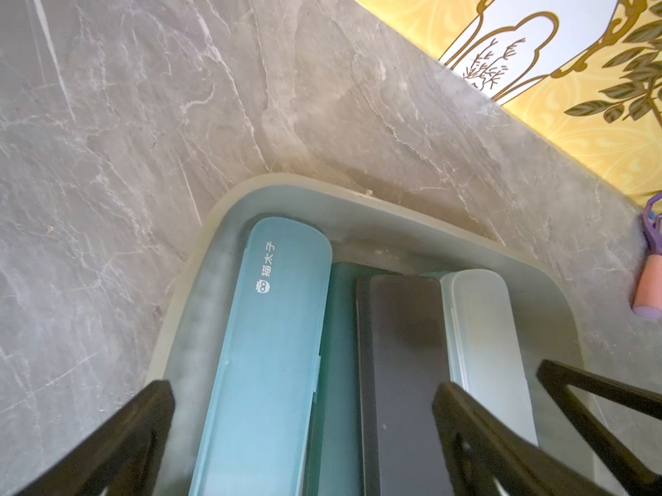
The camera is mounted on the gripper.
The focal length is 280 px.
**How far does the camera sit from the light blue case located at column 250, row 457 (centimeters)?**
19.1

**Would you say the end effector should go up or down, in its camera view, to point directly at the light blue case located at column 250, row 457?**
down

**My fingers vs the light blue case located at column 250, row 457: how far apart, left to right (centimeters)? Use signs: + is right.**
-3.2

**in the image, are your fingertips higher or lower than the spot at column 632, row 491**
higher

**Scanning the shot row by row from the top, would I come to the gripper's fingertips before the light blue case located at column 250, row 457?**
yes

